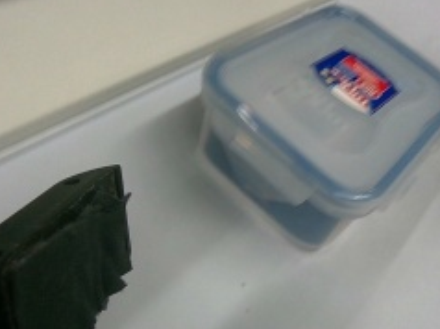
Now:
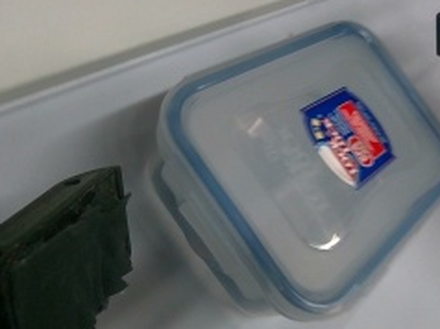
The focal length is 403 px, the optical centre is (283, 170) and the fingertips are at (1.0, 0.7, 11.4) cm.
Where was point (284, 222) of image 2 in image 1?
[316, 140]
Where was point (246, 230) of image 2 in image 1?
[287, 147]
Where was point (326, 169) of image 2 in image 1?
[340, 102]
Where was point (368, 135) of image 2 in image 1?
[371, 77]
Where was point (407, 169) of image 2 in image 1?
[413, 99]
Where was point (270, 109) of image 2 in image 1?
[287, 68]
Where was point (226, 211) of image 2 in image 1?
[267, 133]
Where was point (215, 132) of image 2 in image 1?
[247, 85]
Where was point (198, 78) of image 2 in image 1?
[225, 53]
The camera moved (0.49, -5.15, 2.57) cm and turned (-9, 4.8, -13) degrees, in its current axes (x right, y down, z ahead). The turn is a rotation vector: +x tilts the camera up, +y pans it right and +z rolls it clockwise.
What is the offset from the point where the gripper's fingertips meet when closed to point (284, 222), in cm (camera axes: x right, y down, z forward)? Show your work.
In image 1: (316, 140)
Lens distortion: small
Corrected for the turn = (316, 140) rotated by (9, -4.8, 13) degrees = (296, 80)
Shift in y = 80 - 222 = -142 px
Pixels from centre = 80 - 170 = -90 px
Depth = (focal length × move down - pixels from centre × move ahead) / shift = (403 × (-5.15) - (-90) × 2.57) / (-142) = (-2075.45 - (-231.3)) / (-142) = -1844.15 / (-142) = 13.0 cm
Right of the camera = (x - centre x) × depth / focal length = (284 - 283) × 13.0 / 403 = 0.0 cm
Down from the camera = (y - centre y) × depth / focal length = (222 - 170) × 13.0 / 403 = 1.7 cm
Offset = (right, down, depth) - fingertips = (0.0, 1.7, 13.0) - (1.0, 0.7, 11.4) = (-1.0, 1.0, 1.6) cm
Between the fingers? maybe
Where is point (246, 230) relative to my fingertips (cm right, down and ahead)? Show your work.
In image 1: (287, 147)
Lens distortion: small
Corrected for the turn = (287, 147) rotated by (9, -4.8, 13) degrees = (266, 80)
Shift in y = 80 - 230 = -150 px
Pixels from centre = 80 - 170 = -90 px
Depth = (focal length × move down - pixels from centre × move ahead) / shift = (403 × (-5.15) - (-90) × 2.57) / (-150) = (-2075.45 - (-231.3)) / (-150) = -1844.15 / (-150) = 12.3 cm
Right of the camera = (x - centre x) × depth / focal length = (246 - 283) × 12.3 / 403 = -1.1 cm
Down from the camera = (y - centre y) × depth / focal length = (230 - 170) × 12.3 / 403 = 1.8 cm
Offset = (right, down, depth) - fingertips = (-1.1, 1.8, 12.3) - (1.0, 0.7, 11.4) = (-2.1, 1.1, 0.9) cm
Between the fingers? maybe
